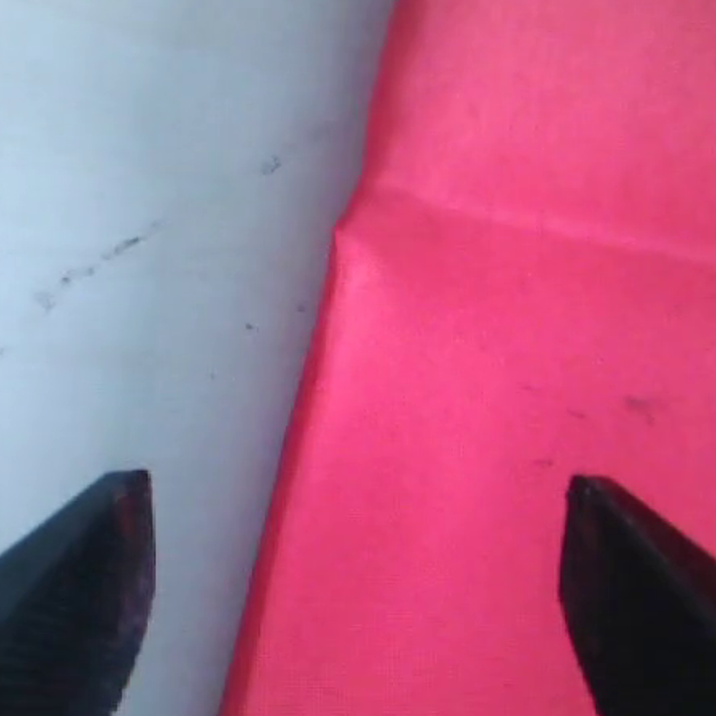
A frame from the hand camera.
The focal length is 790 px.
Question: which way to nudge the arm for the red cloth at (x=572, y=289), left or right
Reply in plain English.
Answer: To grasp the red cloth at (x=572, y=289), the jaws have to slide right.

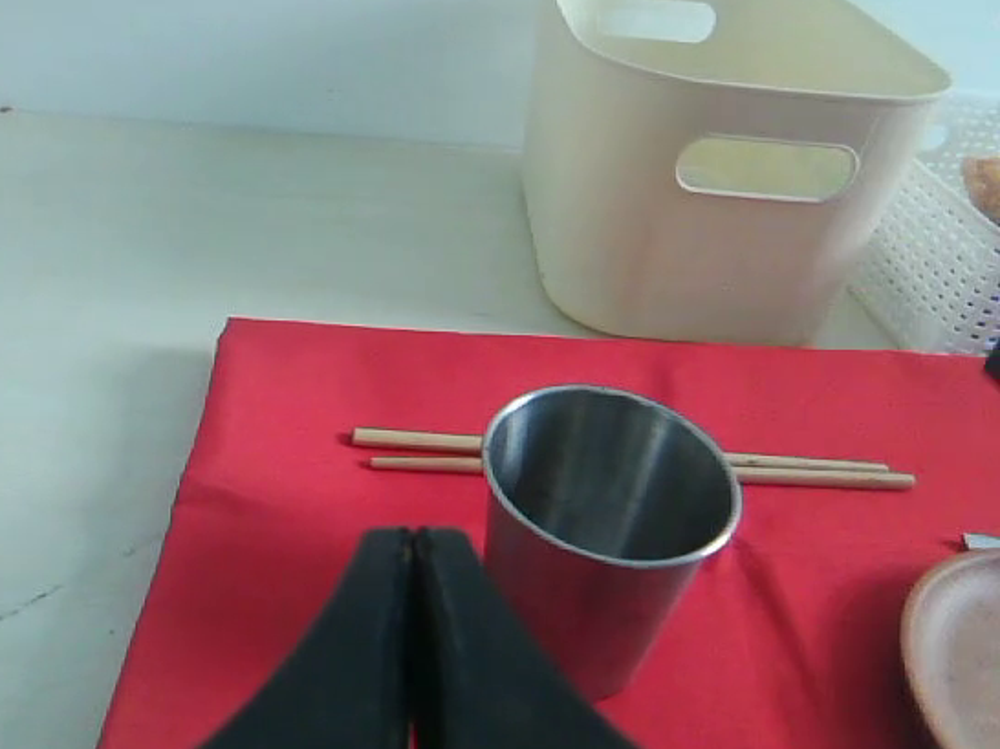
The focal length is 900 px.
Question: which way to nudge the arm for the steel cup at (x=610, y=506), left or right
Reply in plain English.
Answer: To grasp the steel cup at (x=610, y=506), the jaws have to slide right.

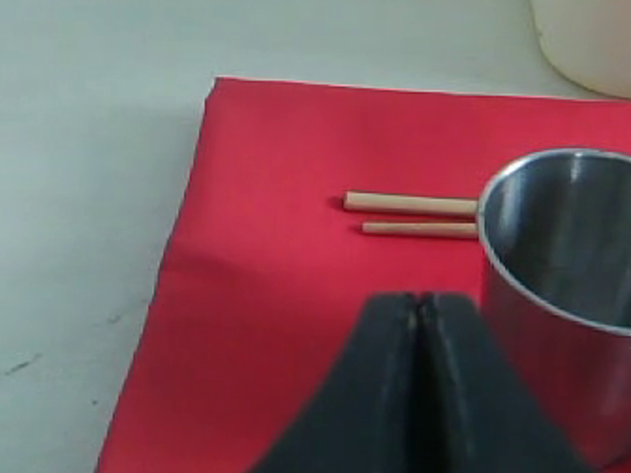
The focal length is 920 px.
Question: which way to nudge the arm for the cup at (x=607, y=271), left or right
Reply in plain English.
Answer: To grasp the cup at (x=607, y=271), the jaws have to slide right.

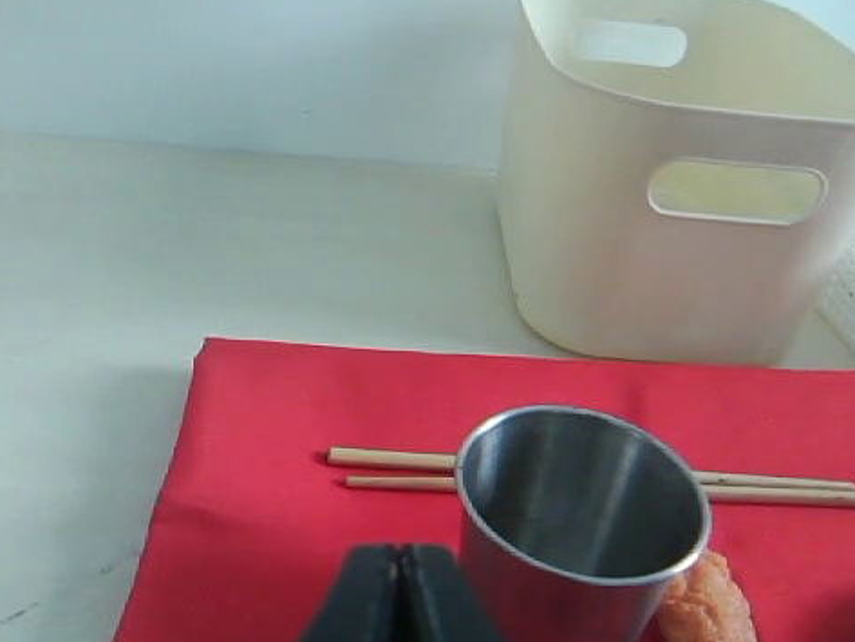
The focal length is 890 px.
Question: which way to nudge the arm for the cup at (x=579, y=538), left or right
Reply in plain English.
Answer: To grasp the cup at (x=579, y=538), the jaws have to slide right.

